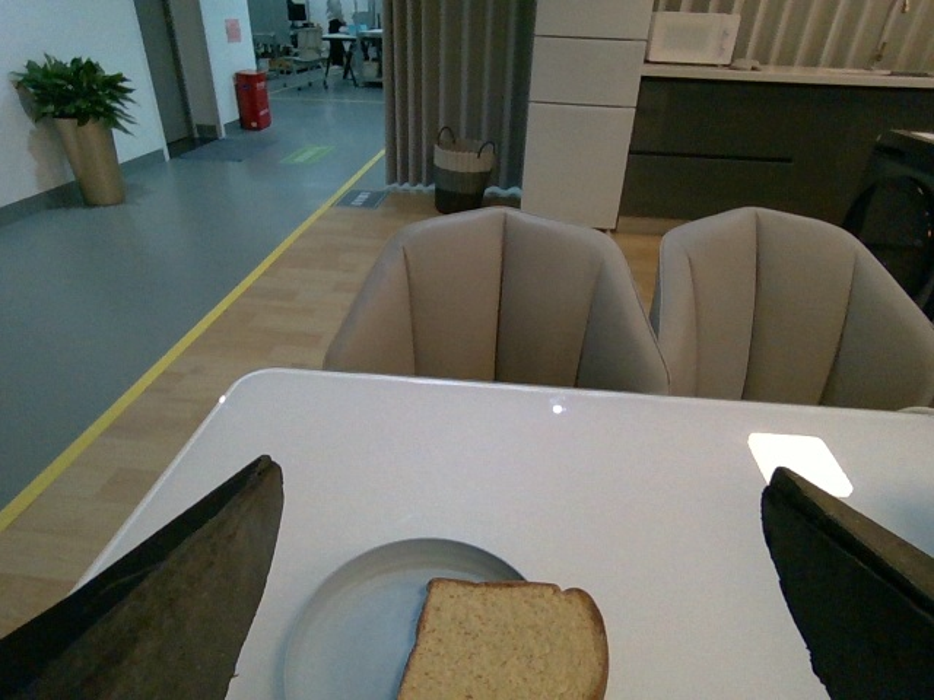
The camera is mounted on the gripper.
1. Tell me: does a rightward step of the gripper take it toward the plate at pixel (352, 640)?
no
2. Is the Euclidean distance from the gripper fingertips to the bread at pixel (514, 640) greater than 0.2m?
yes
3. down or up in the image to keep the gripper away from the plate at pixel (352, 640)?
up
